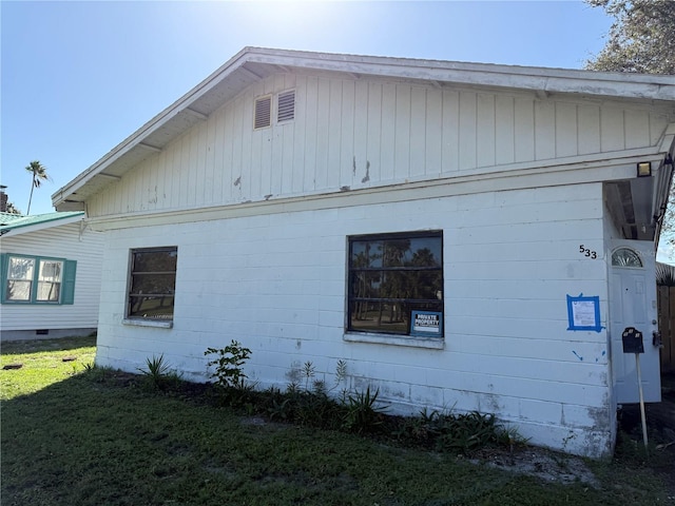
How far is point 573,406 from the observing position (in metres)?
4.79

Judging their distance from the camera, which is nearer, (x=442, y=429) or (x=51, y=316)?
(x=442, y=429)

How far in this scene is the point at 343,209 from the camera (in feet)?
21.9

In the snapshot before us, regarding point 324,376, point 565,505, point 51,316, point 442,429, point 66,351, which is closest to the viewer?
point 565,505

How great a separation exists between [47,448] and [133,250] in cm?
517

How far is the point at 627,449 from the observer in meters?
4.90

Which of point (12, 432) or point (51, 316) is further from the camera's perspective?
point (51, 316)

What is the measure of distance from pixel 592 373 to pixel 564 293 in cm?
88

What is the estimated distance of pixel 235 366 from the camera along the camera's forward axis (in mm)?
7324

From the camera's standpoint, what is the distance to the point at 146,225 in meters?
9.12

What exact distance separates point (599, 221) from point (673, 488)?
8.61ft

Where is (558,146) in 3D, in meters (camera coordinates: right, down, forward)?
(2.55, -1.24, 5.11)

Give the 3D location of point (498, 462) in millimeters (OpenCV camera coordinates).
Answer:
(1640, 2135, 4512)

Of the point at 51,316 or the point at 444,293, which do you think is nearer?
the point at 444,293

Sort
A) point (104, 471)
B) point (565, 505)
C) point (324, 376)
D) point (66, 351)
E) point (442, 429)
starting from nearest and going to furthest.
point (565, 505), point (104, 471), point (442, 429), point (324, 376), point (66, 351)

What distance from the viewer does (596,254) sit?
15.8 ft

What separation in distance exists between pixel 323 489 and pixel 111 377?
20.3 feet

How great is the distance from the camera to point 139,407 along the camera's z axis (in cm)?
652

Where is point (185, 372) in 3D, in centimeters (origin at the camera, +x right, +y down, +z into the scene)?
(-276, 217, 802)

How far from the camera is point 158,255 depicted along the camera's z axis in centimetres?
899

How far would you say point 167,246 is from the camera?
28.6 feet

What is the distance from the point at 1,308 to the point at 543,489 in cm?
1544

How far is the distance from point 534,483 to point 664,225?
66.3 feet
